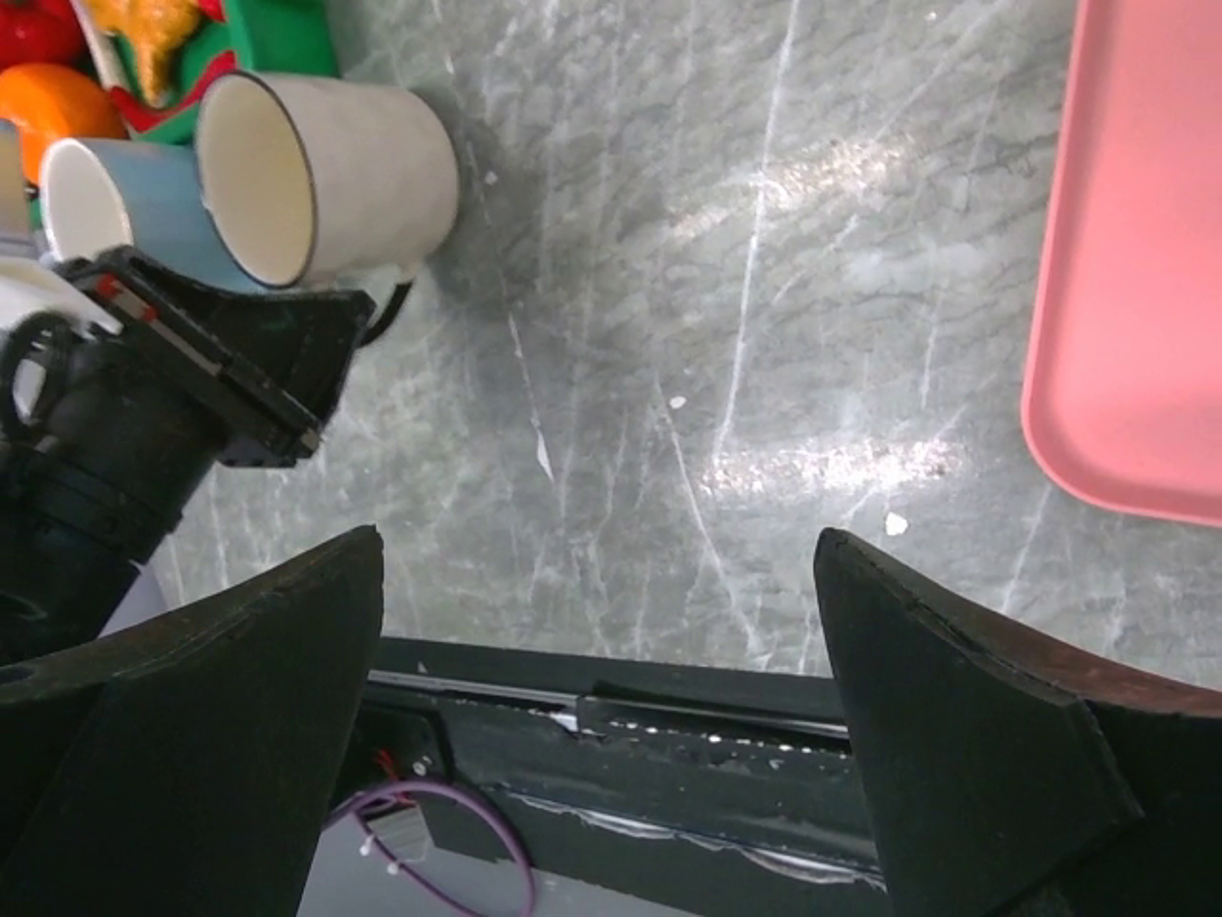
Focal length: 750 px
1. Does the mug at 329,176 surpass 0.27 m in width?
no
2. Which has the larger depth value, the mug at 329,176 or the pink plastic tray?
mug
